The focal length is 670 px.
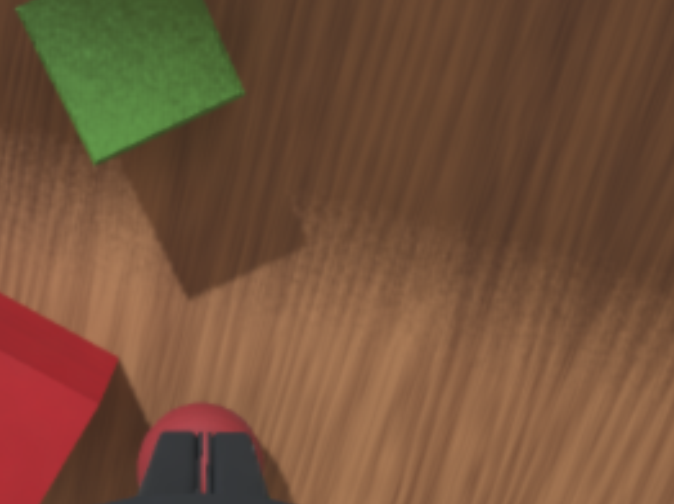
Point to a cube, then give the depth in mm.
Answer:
(132, 47), 166 mm

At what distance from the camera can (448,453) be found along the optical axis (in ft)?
0.85

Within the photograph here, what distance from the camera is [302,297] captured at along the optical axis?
23.6 centimetres

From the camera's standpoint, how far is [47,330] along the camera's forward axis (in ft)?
0.71

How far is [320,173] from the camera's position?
0.23m

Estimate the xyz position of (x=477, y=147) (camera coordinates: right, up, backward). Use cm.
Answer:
(4.4, 3.5, -23.3)

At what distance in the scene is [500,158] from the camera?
0.23 m

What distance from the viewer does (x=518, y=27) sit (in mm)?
226

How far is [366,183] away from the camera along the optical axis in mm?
230

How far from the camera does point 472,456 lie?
260 mm
